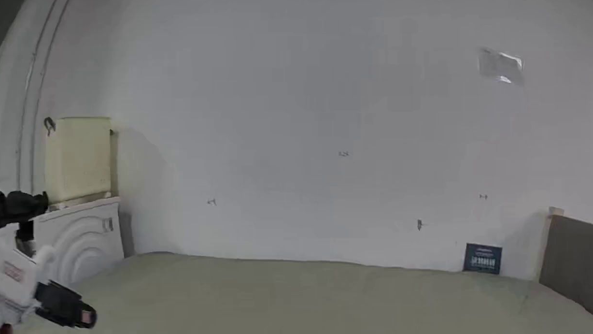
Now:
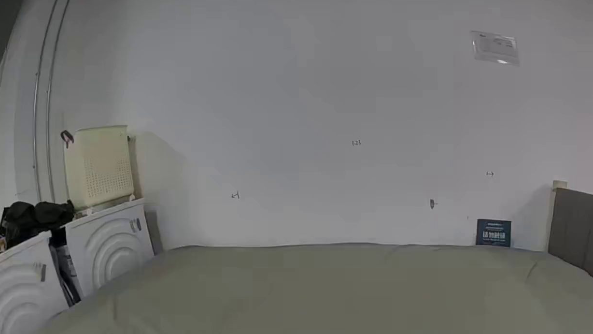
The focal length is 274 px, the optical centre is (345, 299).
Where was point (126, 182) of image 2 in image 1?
[103, 178]
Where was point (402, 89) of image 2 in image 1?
[398, 101]
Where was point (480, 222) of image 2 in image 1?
[469, 247]
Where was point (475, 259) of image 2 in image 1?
[463, 289]
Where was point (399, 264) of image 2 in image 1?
[380, 289]
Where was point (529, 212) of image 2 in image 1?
[521, 239]
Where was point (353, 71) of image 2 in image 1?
[348, 78]
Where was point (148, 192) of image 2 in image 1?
[124, 190]
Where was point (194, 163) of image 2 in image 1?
[173, 164]
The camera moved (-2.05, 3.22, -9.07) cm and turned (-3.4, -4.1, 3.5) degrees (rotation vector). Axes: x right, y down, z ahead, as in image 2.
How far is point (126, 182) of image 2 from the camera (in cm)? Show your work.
Same point in image 1: (103, 178)
Lens distortion: too large to triangulate
Estimated depth ≈ 120.0 cm
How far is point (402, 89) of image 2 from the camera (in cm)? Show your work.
Same point in image 1: (398, 101)
Lens distortion: too large to triangulate
Estimated depth ≈ 95.3 cm
